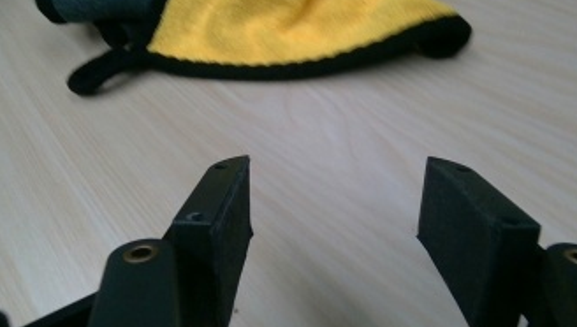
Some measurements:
Does the cloth located at (296,2) appear deeper in the image than the spot at pixel (310,185)?
Yes

For the log: distance between the spot at pixel (201,104) and the spot at pixel (350,90), in centimeters? No need to be exact.
8

Report the depth difference of the spot at pixel (41,159) with respect to the spot at pixel (51,241). [centimeters] No need to be exact.
3

Please tell me the depth of the spot at pixel (350,90) as seen from the camera. [centimeters] No need to be exact.
20

